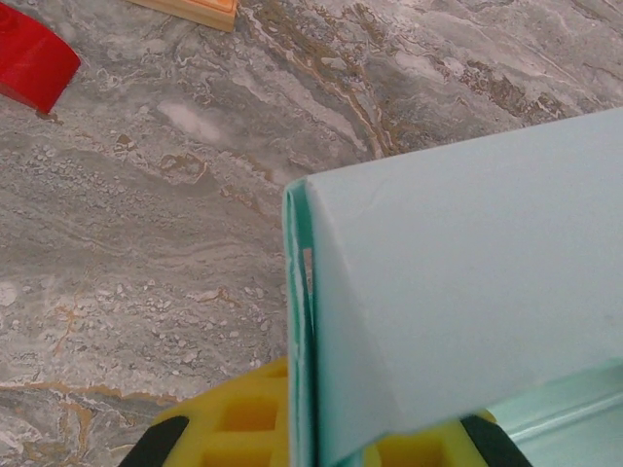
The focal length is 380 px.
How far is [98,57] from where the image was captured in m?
0.189

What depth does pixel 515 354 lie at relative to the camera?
0.063m

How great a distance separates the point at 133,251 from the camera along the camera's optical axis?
180mm

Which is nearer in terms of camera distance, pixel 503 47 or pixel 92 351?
pixel 92 351

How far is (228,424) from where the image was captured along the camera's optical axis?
2.50 inches

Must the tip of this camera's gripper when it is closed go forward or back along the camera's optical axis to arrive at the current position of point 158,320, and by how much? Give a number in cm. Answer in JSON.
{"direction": "forward", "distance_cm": 8.6}

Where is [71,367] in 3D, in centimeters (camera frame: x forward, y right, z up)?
(16.4, -10.6, -5.8)

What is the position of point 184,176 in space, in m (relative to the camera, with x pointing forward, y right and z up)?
(0.194, -0.067, 0.029)

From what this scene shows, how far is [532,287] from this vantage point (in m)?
0.072

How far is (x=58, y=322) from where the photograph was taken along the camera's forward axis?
0.543ft

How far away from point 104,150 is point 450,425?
189 millimetres

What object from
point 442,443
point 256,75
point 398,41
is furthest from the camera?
point 398,41

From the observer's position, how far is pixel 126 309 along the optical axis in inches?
6.90

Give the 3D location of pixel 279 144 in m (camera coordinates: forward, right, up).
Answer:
(0.215, -0.020, 0.050)

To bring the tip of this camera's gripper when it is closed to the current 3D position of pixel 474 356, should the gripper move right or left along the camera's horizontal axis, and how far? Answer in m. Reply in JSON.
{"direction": "right", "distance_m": 0.025}

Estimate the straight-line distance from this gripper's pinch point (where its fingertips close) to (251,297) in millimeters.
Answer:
108

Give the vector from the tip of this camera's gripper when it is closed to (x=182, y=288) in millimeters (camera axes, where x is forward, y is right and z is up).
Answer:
(92, -66, 9)

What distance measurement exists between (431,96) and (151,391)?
241 mm

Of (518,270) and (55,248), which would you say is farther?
(55,248)

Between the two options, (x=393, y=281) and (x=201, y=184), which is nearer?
(x=393, y=281)

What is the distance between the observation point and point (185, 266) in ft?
0.614

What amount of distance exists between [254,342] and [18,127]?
0.149m

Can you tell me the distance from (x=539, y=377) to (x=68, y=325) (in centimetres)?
18.0

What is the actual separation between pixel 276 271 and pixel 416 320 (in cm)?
14.0

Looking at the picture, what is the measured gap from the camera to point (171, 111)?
0.197 metres

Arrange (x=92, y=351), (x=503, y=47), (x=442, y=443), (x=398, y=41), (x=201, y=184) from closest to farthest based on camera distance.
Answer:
(x=442, y=443), (x=92, y=351), (x=201, y=184), (x=398, y=41), (x=503, y=47)

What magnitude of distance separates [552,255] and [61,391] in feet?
0.621
